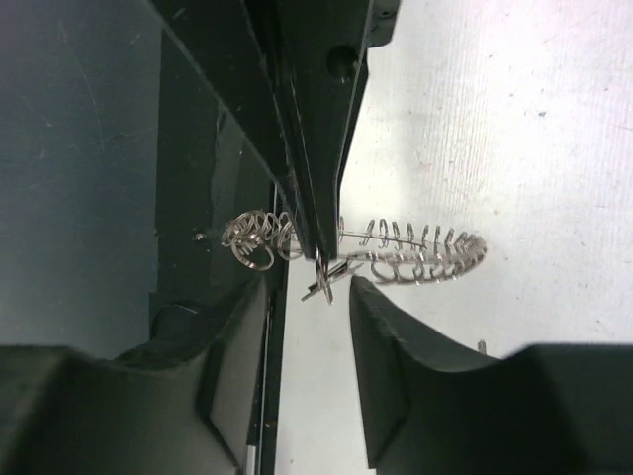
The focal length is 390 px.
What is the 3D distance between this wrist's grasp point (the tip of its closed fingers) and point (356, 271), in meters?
0.24

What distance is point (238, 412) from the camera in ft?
0.32

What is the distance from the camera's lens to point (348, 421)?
0.40 m

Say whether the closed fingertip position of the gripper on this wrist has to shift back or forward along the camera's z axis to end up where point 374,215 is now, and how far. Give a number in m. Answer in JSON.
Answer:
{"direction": "forward", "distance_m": 0.230}

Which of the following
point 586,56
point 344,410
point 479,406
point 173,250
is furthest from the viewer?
point 173,250

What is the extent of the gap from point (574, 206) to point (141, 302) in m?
0.45

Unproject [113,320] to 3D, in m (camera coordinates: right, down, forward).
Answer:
(-0.239, 0.100, 0.459)

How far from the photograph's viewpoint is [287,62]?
0.311ft

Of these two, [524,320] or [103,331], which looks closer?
[524,320]

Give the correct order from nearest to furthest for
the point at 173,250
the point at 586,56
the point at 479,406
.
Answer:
the point at 479,406 < the point at 586,56 < the point at 173,250

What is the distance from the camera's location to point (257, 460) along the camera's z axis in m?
0.43

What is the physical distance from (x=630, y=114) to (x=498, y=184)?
0.12 meters

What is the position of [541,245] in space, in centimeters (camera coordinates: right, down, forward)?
(20.5, 0.9, 34.9)

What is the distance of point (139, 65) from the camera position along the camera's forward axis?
0.42m

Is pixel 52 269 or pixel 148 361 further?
pixel 52 269

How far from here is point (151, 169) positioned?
1.415 feet

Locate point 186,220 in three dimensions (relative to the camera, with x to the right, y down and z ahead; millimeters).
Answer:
(-140, -17, 425)

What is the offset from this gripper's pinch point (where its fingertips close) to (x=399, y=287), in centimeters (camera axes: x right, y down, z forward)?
(8.6, 3.1, 23.1)

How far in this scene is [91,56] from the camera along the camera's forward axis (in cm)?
43.7

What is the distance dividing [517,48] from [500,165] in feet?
0.34

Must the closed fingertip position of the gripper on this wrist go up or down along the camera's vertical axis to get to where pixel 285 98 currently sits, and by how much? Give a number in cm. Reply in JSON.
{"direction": "up", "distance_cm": 5.5}

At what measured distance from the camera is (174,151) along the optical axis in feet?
1.39

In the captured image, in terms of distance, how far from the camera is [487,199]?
14.02 inches

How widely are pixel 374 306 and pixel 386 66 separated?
0.32 meters

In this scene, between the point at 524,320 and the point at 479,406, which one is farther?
the point at 524,320

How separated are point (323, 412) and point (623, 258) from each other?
0.32m

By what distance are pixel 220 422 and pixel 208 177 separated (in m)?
0.36
